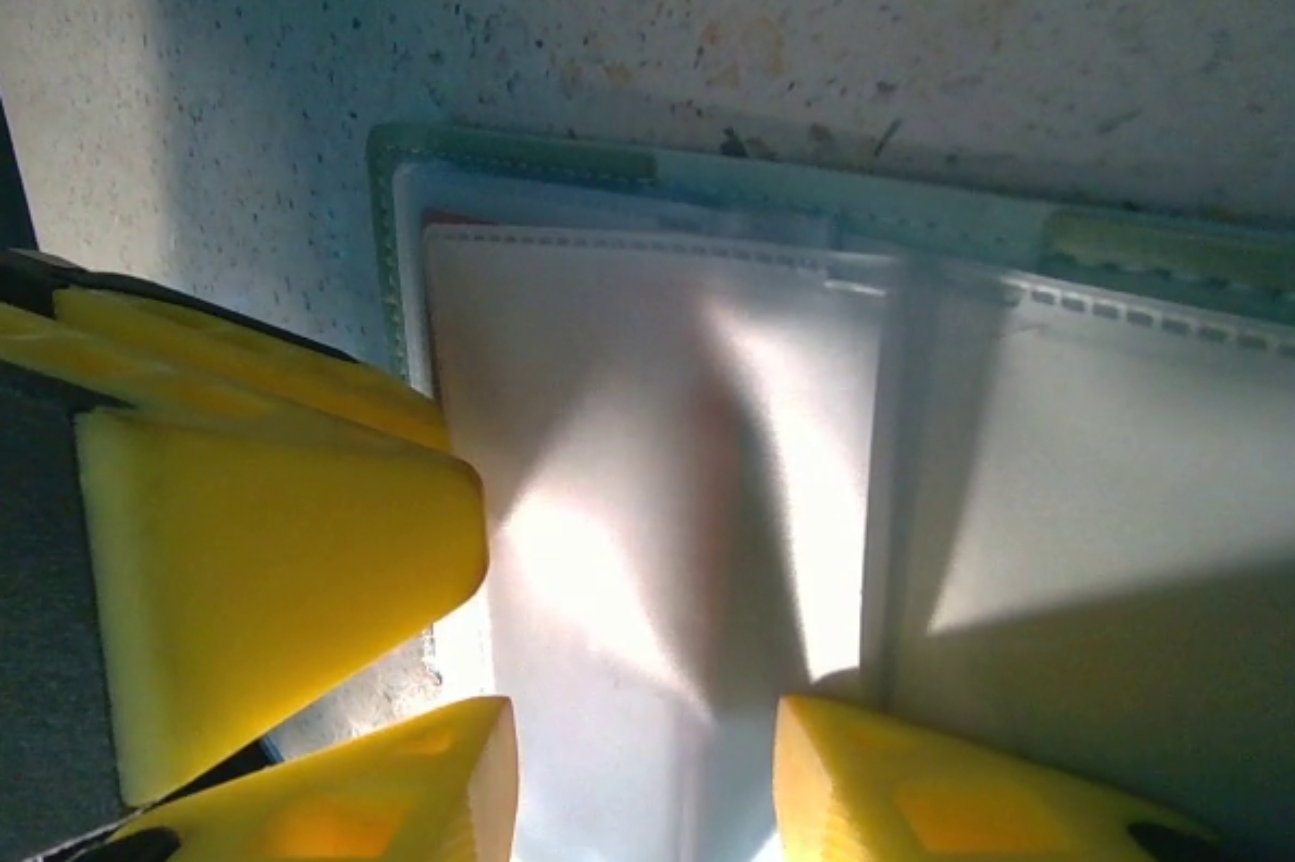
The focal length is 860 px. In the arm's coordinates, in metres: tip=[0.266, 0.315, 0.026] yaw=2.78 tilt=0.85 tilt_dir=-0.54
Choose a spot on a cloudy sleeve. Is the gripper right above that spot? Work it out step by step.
Cloudy sleeve: at (654, 545)
Spot straight below the gripper: (715, 697)
Error right in the image ≈ -0.010 m
Error up in the image ≈ 0.017 m
Image right, in the arm's axes = (cos(yaw), sin(yaw)) = (cos(2.78), sin(2.78)) = (-0.935, 0.354)
Image up, in the arm's axes = (-sin(yaw), cos(yaw)) = (-0.354, -0.935)
Move = error right × image right + error up × image up = -0.010 × (-0.935, 0.354) + 0.017 × (-0.354, -0.935) = (0.003, -0.019) m
Goal = tip + move = (0.266, 0.315) + (0.003, -0.019) = (0.269, 0.296) m
Length of the move = √(0.003² + (-0.019)²) = 0.019 m
Lined up (within 0.02 m)? 0.019 < 0.02, so yes
